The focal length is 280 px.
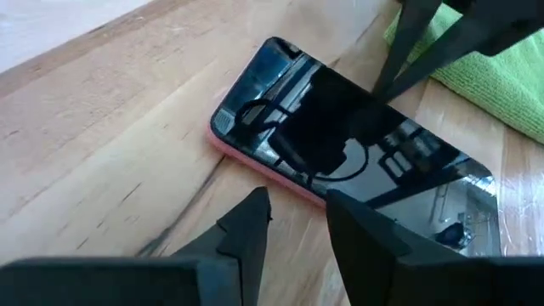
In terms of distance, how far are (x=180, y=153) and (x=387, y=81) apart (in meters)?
0.118

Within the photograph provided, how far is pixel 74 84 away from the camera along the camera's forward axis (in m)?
0.108

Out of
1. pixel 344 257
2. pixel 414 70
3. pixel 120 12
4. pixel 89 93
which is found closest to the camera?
pixel 344 257

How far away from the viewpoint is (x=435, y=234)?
0.417ft

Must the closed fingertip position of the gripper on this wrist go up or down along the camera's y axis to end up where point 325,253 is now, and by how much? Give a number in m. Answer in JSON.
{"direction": "down", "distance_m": 0.022}

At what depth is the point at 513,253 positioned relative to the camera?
153 mm

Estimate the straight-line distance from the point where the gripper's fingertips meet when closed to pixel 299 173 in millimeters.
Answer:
13

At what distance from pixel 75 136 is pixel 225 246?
78 millimetres

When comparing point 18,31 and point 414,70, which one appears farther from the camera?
point 414,70

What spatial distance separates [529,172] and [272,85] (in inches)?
7.73

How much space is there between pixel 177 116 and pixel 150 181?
0.030m

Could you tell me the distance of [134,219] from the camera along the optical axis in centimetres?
9.6

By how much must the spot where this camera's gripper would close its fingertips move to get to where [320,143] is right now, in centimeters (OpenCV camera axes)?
(1.1, -2.5, 1.6)

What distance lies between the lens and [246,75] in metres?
0.128

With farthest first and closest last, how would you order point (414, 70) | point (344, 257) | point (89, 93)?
point (414, 70) > point (89, 93) > point (344, 257)

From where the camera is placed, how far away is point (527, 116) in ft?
0.636

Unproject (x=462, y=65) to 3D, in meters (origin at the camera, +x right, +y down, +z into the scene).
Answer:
(0.130, -0.062, 0.188)

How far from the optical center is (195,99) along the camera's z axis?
0.124 m

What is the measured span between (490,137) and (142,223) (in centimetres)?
22.5

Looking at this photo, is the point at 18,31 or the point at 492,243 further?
the point at 492,243

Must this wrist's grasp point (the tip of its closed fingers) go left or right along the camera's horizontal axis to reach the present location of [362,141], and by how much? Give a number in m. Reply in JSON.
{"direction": "right", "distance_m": 0.033}

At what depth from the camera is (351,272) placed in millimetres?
81

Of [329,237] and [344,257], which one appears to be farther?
[329,237]

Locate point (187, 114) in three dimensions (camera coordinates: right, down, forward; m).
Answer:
(-0.038, -0.018, 0.119)

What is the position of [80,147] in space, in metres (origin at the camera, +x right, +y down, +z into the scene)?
(-0.070, -0.003, 0.099)

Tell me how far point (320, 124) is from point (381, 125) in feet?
0.121

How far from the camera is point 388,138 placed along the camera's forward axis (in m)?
0.143
